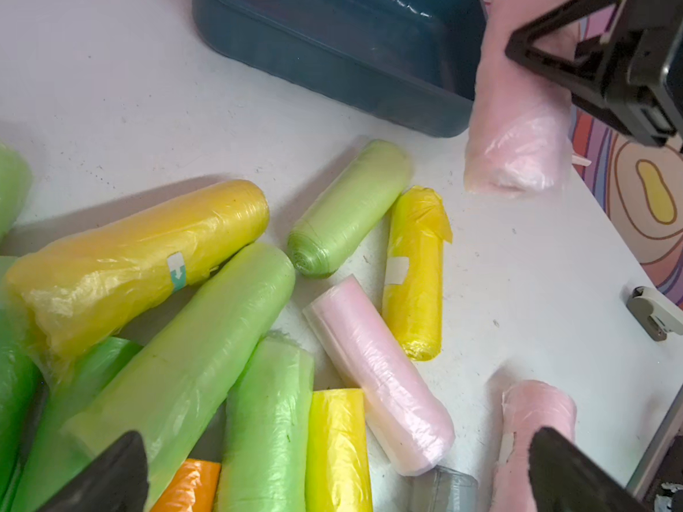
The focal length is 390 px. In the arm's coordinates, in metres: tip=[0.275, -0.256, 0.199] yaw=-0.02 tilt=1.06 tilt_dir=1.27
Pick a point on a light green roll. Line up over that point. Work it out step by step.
Light green roll: at (352, 205)
Where the gripper would land: (214, 467)
Gap right in the picture ≈ 0.083 m
Gap up in the picture ≈ 0.175 m
Picture right, in the arm's axes = (cos(yaw), sin(yaw)) = (cos(-0.02), sin(-0.02)) = (1.000, -0.020)
Picture up, in the arm's axes = (-sin(yaw), cos(yaw)) = (0.020, 1.000)
Move = gap right × picture right + gap up × picture up = 0.083 × (1.000, -0.020) + 0.175 × (0.020, 1.000) = (0.087, 0.173) m
Target = tip + move = (0.275, -0.256) + (0.087, 0.173) = (0.362, -0.083) m
Length of the move = √(0.087² + 0.173²) = 0.194 m
Lined up before moving (within 0.02 m)? 0.194 ≥ 0.02, so no
